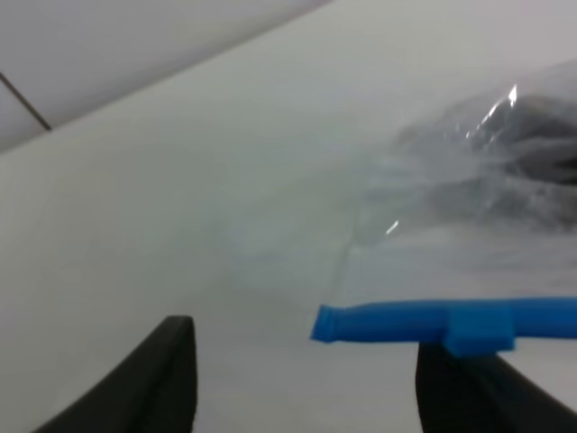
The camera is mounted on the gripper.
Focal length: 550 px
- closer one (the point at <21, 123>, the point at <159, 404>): the point at <159, 404>
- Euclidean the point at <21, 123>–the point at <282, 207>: 19 cm
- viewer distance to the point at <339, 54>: 26 cm
